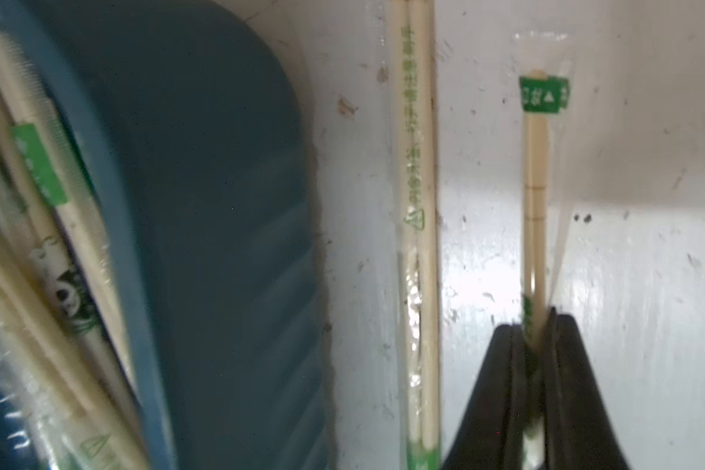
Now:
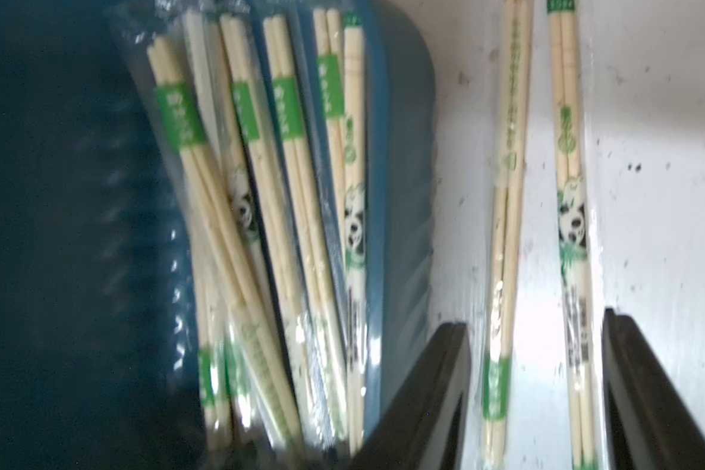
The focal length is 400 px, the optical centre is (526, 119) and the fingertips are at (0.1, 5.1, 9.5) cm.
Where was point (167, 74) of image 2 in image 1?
out of view
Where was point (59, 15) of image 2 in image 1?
out of view
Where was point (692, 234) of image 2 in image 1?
[657, 296]
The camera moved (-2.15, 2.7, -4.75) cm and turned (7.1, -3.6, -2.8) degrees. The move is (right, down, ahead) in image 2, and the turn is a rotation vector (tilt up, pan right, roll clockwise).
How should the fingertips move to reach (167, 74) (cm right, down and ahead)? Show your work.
In image 1: out of view, so can't triangulate
Estimated depth ≈ 18.2 cm
Right of the camera ≈ -16.4 cm
Down from the camera ≈ -1.9 cm
From the fingertips = (right, down, depth) - fingertips = (-16.4, -1.9, 18.2) - (0.1, 5.1, 9.5) = (-16.5, -7.0, 8.7) cm
Is that point where the fingertips would close? no
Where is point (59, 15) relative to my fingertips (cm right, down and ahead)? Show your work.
In image 1: out of view, so can't triangulate
Estimated depth ≈ 15.3 cm
Right of the camera ≈ -17.9 cm
Down from the camera ≈ -3.7 cm
From the fingertips = (right, down, depth) - fingertips = (-17.9, -3.7, 15.3) - (0.1, 5.1, 9.5) = (-18.0, -8.8, 5.8) cm
Is that point where the fingertips would close? no
